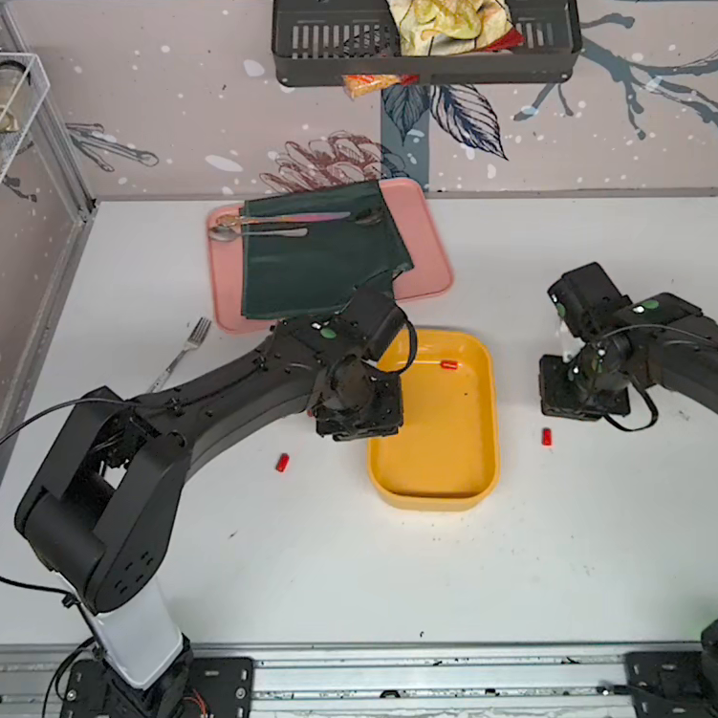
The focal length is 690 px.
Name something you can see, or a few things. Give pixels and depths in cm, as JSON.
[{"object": "small silver spoon", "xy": [221, 232], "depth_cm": 116.0}, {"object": "pink plastic tray", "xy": [429, 273], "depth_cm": 111.1}, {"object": "dark green cloth napkin", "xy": [277, 271], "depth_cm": 112.2}, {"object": "long gold colourful spoon", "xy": [228, 217], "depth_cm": 119.6}, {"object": "fork with white handle", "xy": [197, 337], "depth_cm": 105.2}]
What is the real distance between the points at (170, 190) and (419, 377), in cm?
59.1
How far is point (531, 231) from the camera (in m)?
1.195
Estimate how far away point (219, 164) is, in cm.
123.5
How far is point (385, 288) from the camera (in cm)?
109.8
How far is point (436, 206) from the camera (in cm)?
123.0
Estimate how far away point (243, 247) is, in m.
1.158
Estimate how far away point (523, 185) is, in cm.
126.5
